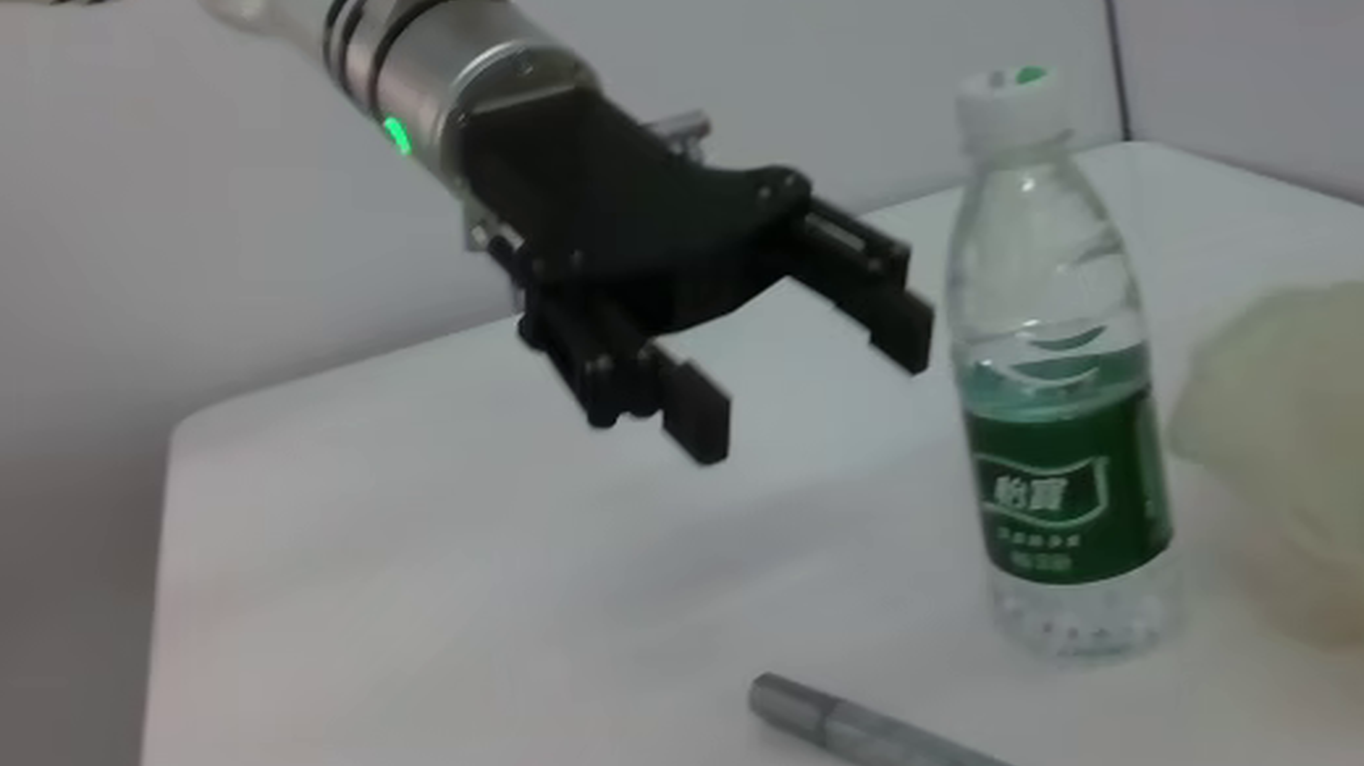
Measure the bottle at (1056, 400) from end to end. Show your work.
Real size ≈ 17.9 cm
Opposite edges: (1013, 72), (1091, 657)
Size in pixels = sqrt((1091 - 1013)^2 + (657 - 72)^2) = 590 px
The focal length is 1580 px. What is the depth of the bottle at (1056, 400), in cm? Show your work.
Distance = focal length * real size / size in pixels = 1580 * 17.9 / 590 = 47.9 cm
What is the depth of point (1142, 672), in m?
0.474
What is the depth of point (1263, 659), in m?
0.469
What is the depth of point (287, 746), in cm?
52.1
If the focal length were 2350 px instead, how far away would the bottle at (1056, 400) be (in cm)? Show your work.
Distance = focal length * real size / size in pixels = 2350 * 17.9 / 590 = 71.3 cm
